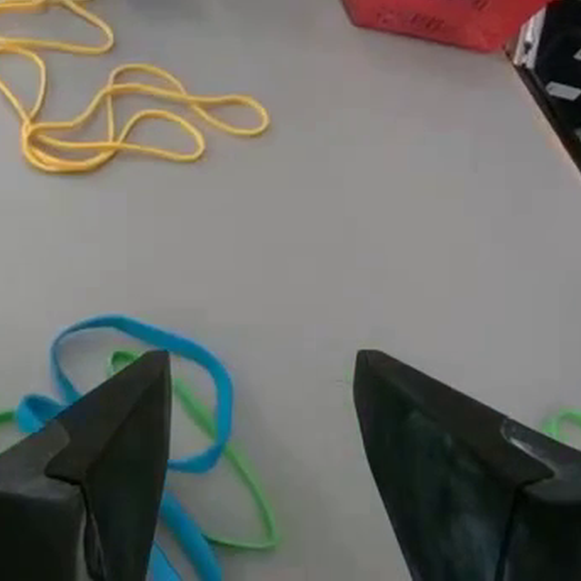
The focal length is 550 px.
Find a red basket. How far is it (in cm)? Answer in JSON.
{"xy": [465, 9], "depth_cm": 37.8}
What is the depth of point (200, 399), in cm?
19.0
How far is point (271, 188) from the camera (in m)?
0.262
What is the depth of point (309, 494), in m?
0.182
